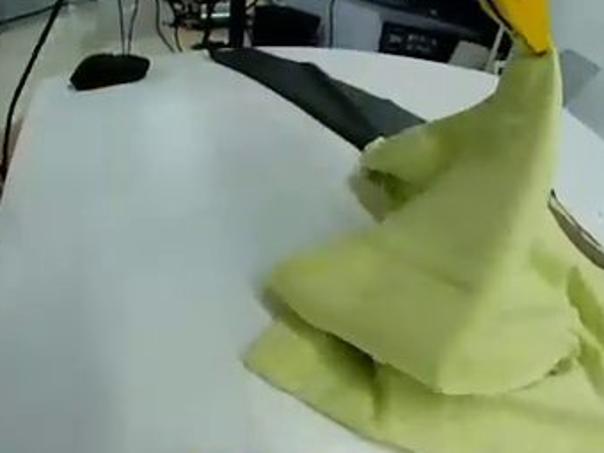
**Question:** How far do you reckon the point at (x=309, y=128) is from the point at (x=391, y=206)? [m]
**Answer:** Approximately 0.122m.

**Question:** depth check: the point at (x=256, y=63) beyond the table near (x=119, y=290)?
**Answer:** Yes.

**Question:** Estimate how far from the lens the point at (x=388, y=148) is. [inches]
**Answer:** 10.4in or so.

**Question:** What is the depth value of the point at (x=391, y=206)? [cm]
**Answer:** 26.2cm or so.

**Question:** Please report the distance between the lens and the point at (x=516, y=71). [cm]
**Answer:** Its depth is about 18.1cm.

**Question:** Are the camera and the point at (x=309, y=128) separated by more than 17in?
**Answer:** No.

